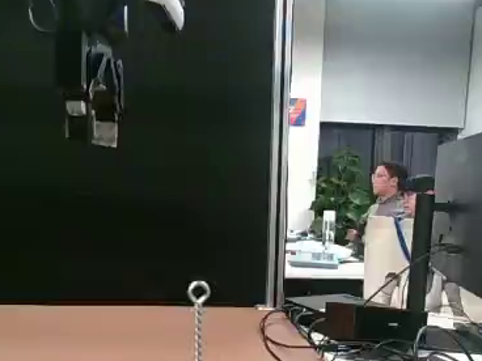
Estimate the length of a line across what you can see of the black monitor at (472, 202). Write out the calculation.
Real size: about 30.9 cm
Edge pixels: (465, 288), (479, 134)
Size in pixels = sqrt((479 - 465)^2 + (288 - 134)^2) = 155 px
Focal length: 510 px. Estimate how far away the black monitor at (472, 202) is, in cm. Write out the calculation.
Distance = focal length * real size / size in pixels = 510 * 30.9 / 155 = 101.7 cm
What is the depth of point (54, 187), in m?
1.294
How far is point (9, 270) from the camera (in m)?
1.315
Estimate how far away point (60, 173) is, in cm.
129.0
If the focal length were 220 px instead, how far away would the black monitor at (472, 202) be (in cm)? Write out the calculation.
Distance = focal length * real size / size in pixels = 220 * 30.9 / 155 = 43.9 cm
